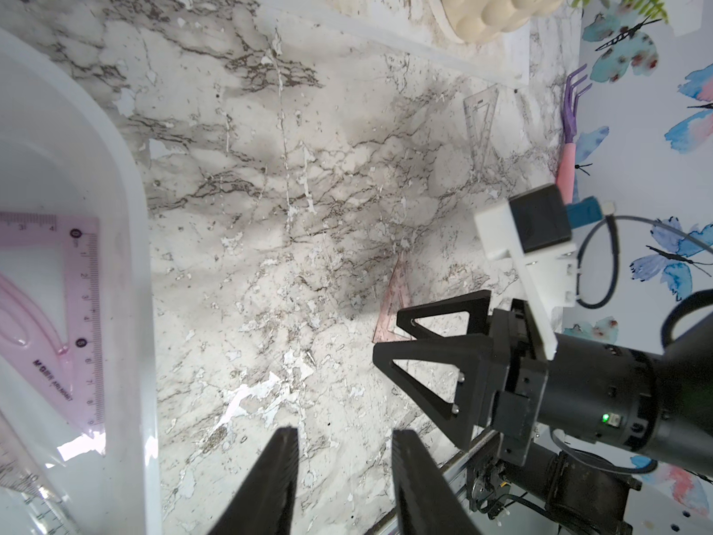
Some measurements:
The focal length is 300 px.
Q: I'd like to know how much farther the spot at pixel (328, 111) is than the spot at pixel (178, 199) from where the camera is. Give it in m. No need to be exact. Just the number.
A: 0.06
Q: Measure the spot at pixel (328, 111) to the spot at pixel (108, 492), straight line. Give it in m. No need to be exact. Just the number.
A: 0.27
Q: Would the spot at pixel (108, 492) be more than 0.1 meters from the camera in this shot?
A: Yes.
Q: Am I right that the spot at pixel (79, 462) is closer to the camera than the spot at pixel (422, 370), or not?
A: Yes.
